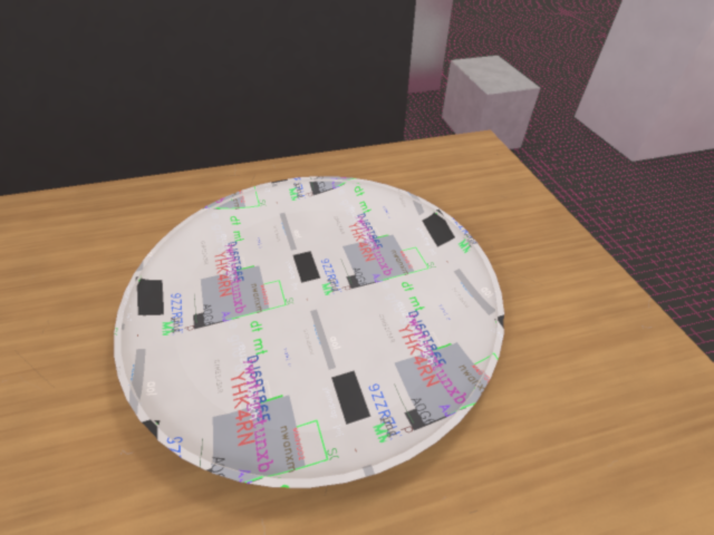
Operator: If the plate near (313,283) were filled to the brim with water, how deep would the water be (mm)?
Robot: 14
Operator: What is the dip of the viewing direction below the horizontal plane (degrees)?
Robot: 47
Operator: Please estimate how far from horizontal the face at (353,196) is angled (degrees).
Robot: 22
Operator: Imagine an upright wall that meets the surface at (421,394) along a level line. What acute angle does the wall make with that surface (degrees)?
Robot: 74
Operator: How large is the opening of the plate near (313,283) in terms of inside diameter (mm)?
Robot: 258
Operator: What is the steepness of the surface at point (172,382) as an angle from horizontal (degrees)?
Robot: 18
